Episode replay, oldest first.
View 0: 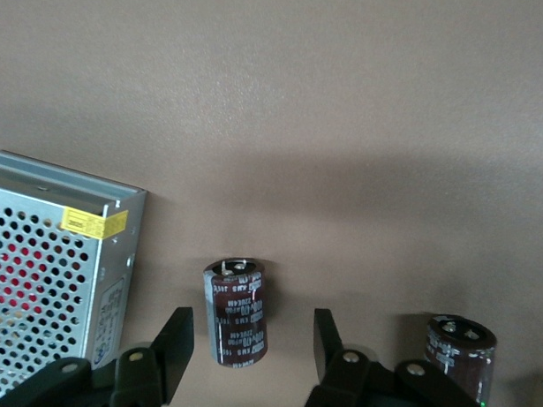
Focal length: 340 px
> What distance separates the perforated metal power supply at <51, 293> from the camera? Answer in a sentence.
I'd estimate 0.16 meters.
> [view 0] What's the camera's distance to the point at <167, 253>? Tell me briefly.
Depth: 0.19 meters.
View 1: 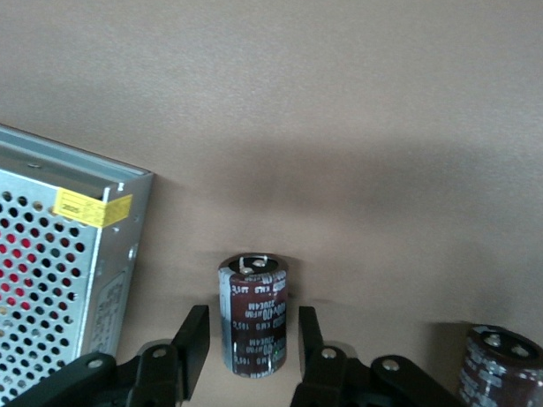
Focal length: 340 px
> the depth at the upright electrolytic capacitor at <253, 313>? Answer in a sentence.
It's roughly 0.14 meters from the lens.
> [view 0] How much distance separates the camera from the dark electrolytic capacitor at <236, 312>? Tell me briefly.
0.16 meters from the camera.
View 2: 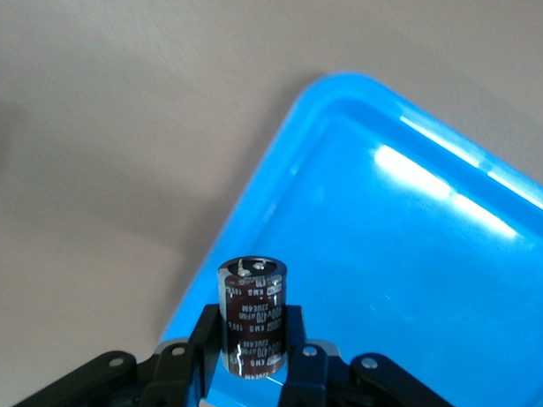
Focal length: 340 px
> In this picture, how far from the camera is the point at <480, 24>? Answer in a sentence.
That's 0.23 meters.
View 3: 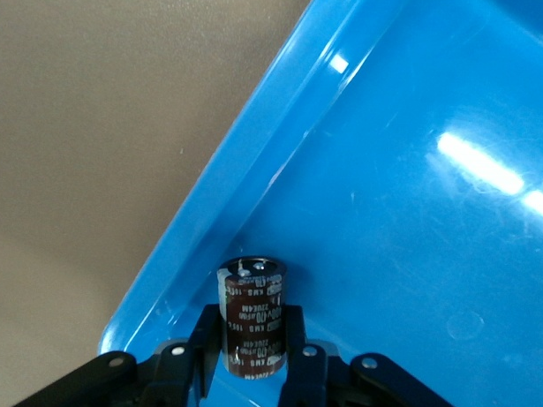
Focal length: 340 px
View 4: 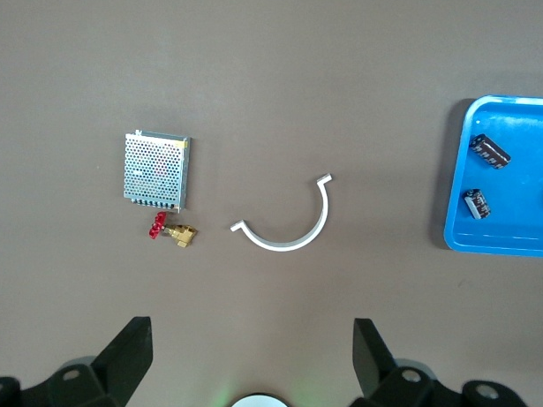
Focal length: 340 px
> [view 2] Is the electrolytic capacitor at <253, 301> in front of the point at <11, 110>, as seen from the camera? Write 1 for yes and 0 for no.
1
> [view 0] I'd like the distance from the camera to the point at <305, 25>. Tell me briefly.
Roughly 0.16 meters.
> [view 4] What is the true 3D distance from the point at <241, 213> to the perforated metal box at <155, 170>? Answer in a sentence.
My estimate is 0.17 meters.
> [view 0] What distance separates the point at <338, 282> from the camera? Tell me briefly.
Approximately 0.18 meters.
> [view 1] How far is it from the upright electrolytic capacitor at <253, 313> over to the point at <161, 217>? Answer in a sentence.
The distance is about 0.06 meters.
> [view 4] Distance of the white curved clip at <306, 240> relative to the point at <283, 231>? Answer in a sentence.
I'd say 0.05 meters.
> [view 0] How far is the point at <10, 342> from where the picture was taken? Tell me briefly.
0.16 meters.
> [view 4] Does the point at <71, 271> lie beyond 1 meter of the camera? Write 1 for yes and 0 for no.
0
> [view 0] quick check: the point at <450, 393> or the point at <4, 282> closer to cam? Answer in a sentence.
The point at <450, 393> is in front.
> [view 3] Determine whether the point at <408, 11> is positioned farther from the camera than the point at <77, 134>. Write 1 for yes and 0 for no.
0
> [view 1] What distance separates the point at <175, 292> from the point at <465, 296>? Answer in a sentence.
That's roughly 0.14 meters.
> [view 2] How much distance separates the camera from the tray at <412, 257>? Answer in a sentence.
It's 0.26 meters away.
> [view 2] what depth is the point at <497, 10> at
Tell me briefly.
Somewhere near 0.23 meters.
